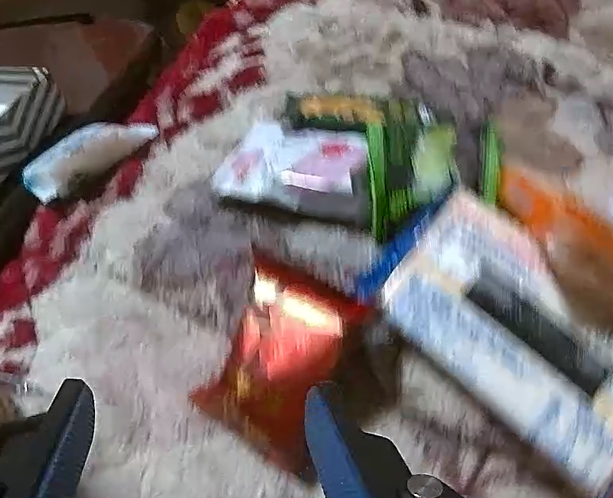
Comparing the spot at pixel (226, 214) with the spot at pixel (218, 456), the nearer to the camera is the spot at pixel (218, 456).
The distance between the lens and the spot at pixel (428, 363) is 0.17 m.
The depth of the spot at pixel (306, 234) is 0.22 m.
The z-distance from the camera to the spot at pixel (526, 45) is 0.33 m.
